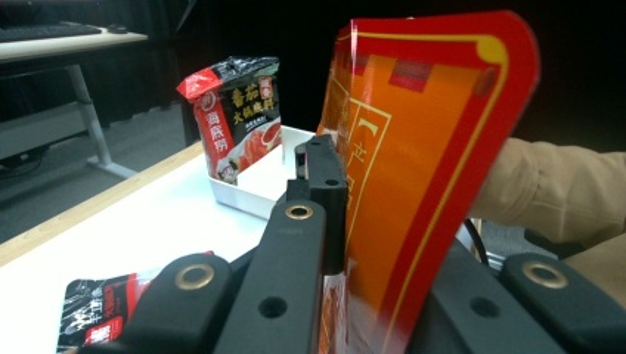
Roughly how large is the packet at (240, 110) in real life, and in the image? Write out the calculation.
True size ≈ 15.1 cm
Edge pixels: (222, 61), (259, 158)
Size in pixels = √((259 - 222)² + (158 - 61)²) = 104 px
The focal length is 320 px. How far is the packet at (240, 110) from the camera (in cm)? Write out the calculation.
Distance = focal length × true size / size in pixels = 320 × 15.1 / 104 = 46.5 cm
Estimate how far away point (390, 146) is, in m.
0.07
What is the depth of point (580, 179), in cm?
36.5
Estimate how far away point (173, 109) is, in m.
2.52
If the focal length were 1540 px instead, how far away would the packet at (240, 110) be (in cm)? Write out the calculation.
Distance = focal length × true size / size in pixels = 1540 × 15.1 / 104 = 223.6 cm
